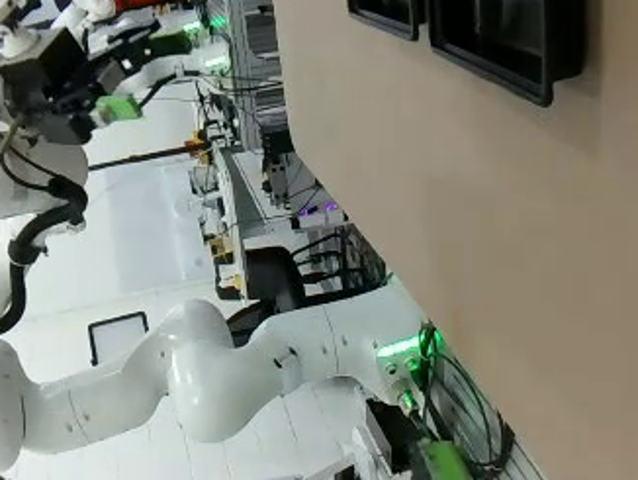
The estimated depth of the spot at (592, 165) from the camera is 34.1cm.
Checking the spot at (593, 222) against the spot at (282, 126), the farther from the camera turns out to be the spot at (282, 126).
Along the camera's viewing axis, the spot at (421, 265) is 62.2cm out.
